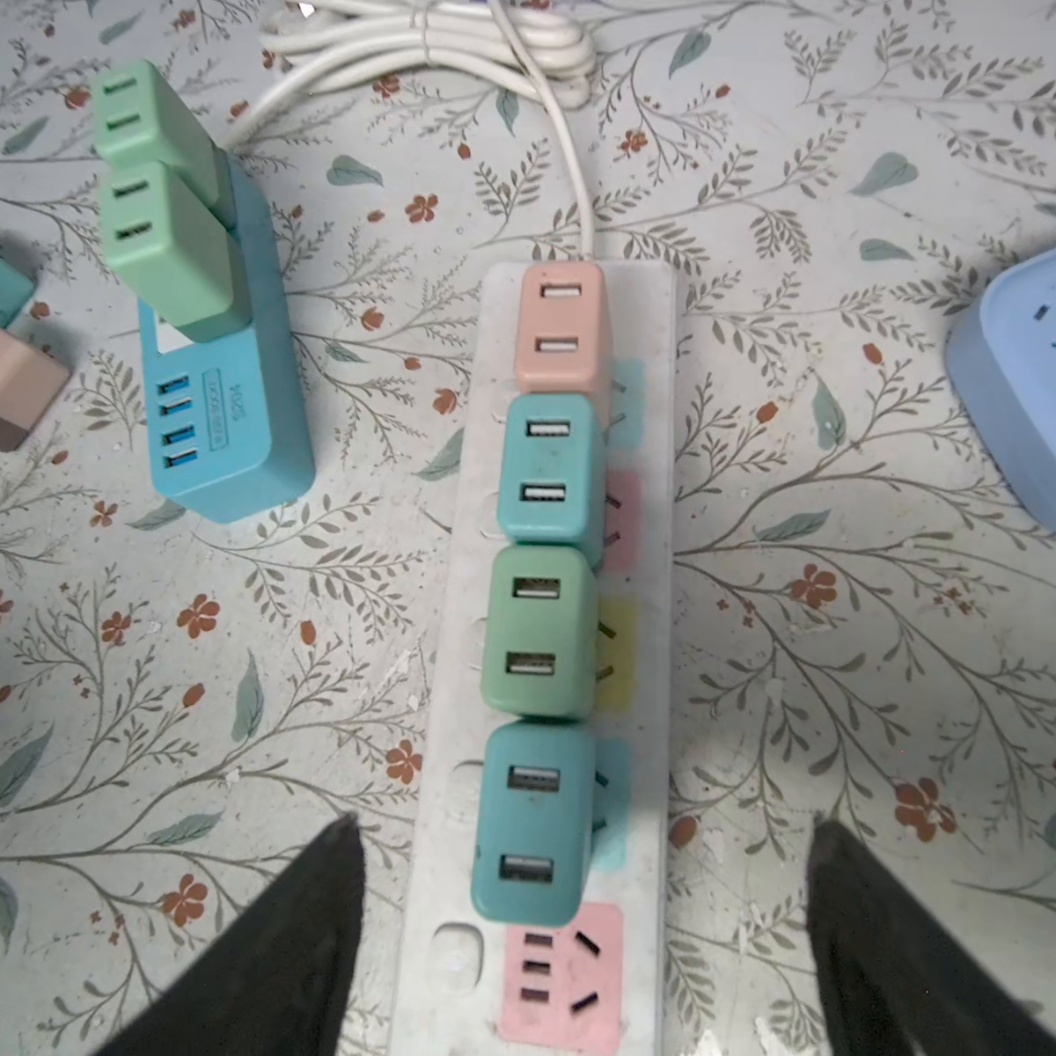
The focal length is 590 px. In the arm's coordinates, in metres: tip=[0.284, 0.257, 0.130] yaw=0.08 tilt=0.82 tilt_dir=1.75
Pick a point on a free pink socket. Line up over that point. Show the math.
Free pink socket: at (561, 975)
Going straight down, the gripper lands at: (612, 799)
Offset right in the picture ≈ -0.015 m
Offset up in the picture ≈ -0.043 m
Picture right, in the arm's axes = (cos(yaw), sin(yaw)) = (cos(0.08), sin(0.08)) = (0.997, 0.080)
Picture up, in the arm's axes = (-sin(yaw), cos(yaw)) = (-0.080, 0.997)
Move = offset right × picture right + offset up × picture up = -0.015 × (0.997, 0.080) + (-0.043) × (-0.080, 0.997) = (-0.012, -0.044) m
Target = tip + move = (0.284, 0.257) + (-0.012, -0.044) = (0.272, 0.213) m
Distance to move = √((-0.012)² + (-0.044)²) = 0.046 m
Lined up already (within 0.02 m)? 0.046 ≥ 0.02, so no
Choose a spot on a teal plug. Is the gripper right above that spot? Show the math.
Teal plug: at (534, 824)
Going straight down, the gripper lands at: (612, 799)
Offset right in the picture ≈ -0.016 m
Offset up in the picture ≈ -0.001 m
Picture right, in the arm's axes = (cos(yaw), sin(yaw)) = (cos(0.08), sin(0.08)) = (0.997, 0.080)
Picture up, in the arm's axes = (-sin(yaw), cos(yaw)) = (-0.080, 0.997)
Move = offset right × picture right + offset up × picture up = -0.016 × (0.997, 0.080) + (-0.001) × (-0.080, 0.997) = (-0.016, -0.002) m
Target = tip + move = (0.284, 0.257) + (-0.016, -0.002) = (0.268, 0.255) m
Distance to move = √((-0.016)² + (-0.002)²) = 0.016 m
Lined up (within 0.02 m)? 0.016 < 0.02, so yes
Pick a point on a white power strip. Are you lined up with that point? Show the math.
White power strip: at (452, 723)
Going straight down, the gripper lands at: (612, 799)
Offset right in the picture ≈ -0.051 m
Offset up in the picture ≈ 0.021 m
Picture right, in the arm's axes = (cos(yaw), sin(yaw)) = (cos(0.08), sin(0.08)) = (0.997, 0.080)
Picture up, in the arm's axes = (-sin(yaw), cos(yaw)) = (-0.080, 0.997)
Move = offset right × picture right + offset up × picture up = -0.051 × (0.997, 0.080) + 0.021 × (-0.080, 0.997) = (-0.053, 0.017) m
Target = tip + move = (0.284, 0.257) + (-0.053, 0.017) = (0.231, 0.274) m
Distance to move = √((-0.053)² + 0.017²) = 0.056 m
Lined up (within 0.02 m)? 0.056 ≥ 0.02, so no
